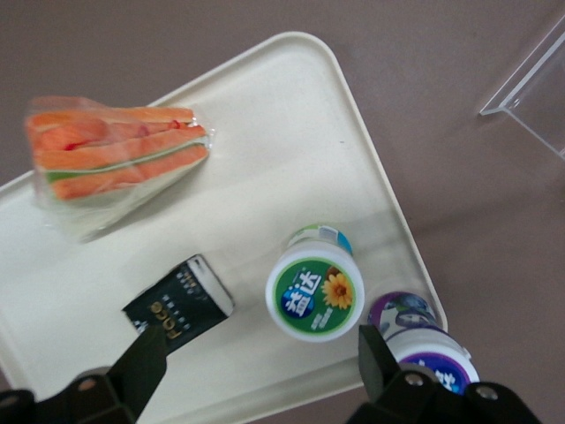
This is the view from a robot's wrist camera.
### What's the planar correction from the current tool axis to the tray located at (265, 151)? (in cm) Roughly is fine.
left by 1, up by 9

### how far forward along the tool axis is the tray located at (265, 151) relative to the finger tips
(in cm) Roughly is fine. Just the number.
12

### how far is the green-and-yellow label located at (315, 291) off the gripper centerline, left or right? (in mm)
right by 25

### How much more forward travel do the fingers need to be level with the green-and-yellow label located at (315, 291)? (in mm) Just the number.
31

